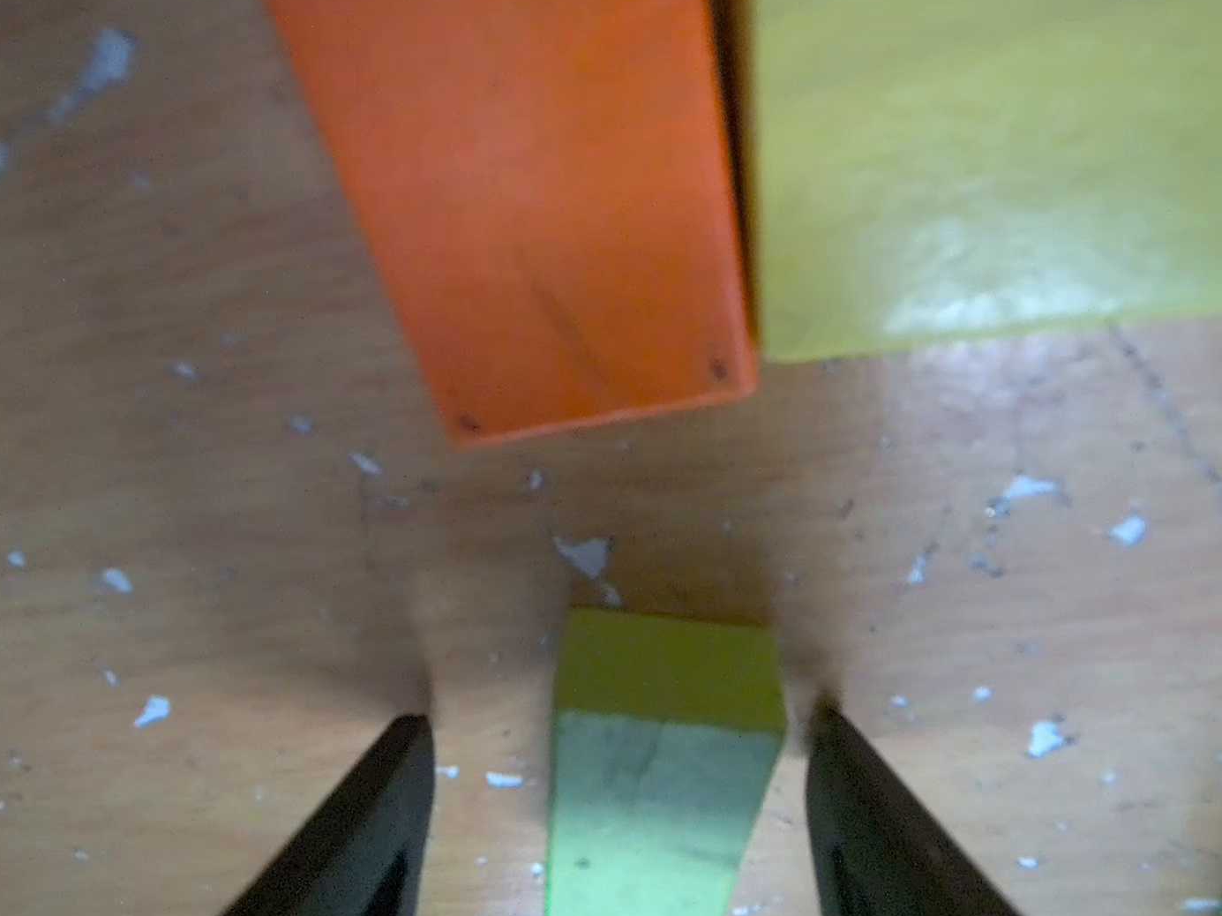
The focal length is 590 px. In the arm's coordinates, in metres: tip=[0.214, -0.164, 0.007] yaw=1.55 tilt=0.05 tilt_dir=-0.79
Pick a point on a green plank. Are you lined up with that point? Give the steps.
Green plank: pixel (656, 801)
Spot straight below the gripper: (608, 746)
Error right in the picture ≈ 0.007 m
Error up in the picture ≈ 0.011 m (as if seen from straight overhead; perspective puts the point's pixel below the landing spot)
Picture right, in the arm's axes = (cos(yaw), sin(yaw)) = (cos(1.55), sin(1.55)) = (0.021, 1.000)
Picture up, in the arm's axes = (-sin(yaw), cos(yaw)) = (-1.000, 0.021)
Move = error right · picture right + error up · picture up = 0.007 · (0.021, 1.000) + 0.011 · (-1.000, 0.021) = (-0.011, 0.007) m
Target = tip + move = (0.214, -0.164) + (-0.011, 0.007) = (0.203, -0.157) m
Length of the move = √((-0.011)² + 0.007²) = 0.013 m
Lined up (within 0.02 m)? 0.013 < 0.02, so yes
